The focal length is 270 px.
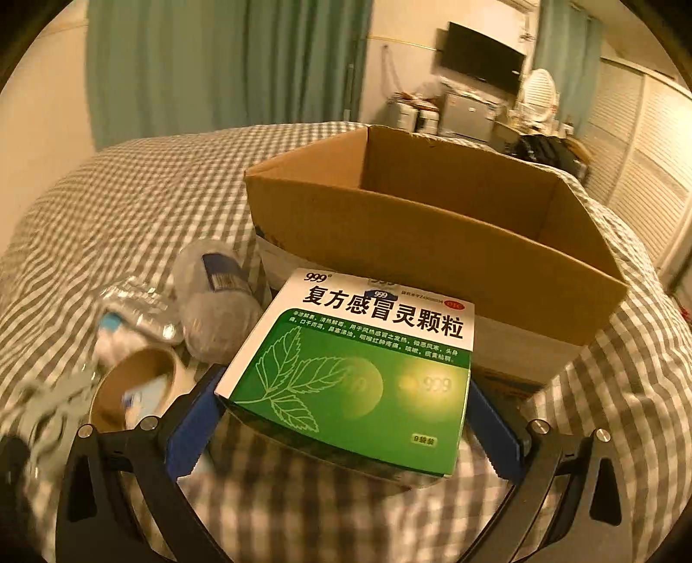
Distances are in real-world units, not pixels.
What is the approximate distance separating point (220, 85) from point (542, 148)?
5.879 ft

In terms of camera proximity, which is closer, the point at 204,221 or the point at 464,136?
the point at 204,221

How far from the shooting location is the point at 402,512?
11.0 cm

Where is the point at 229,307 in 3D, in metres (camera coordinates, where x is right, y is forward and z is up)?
(-0.074, 0.161, -0.011)

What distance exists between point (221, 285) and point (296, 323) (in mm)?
86

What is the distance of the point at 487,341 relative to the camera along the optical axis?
4.75 inches

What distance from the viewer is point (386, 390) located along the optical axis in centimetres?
8.2

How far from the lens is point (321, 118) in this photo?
1879 mm

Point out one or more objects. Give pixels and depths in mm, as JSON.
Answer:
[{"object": "open cardboard box", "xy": [437, 230], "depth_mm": 96}, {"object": "foil packet", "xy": [138, 308], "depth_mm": 159}]

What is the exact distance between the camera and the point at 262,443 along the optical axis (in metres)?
0.139

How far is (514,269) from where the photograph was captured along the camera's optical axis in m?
0.091

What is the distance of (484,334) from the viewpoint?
11.9cm

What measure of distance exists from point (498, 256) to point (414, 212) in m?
0.037

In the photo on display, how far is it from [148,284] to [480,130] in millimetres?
2018

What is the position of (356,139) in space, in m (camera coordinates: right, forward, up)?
(0.011, 0.230, 0.146)

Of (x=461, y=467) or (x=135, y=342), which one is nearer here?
(x=461, y=467)

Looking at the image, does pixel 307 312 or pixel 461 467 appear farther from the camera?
pixel 461 467

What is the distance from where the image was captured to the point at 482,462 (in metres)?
0.128
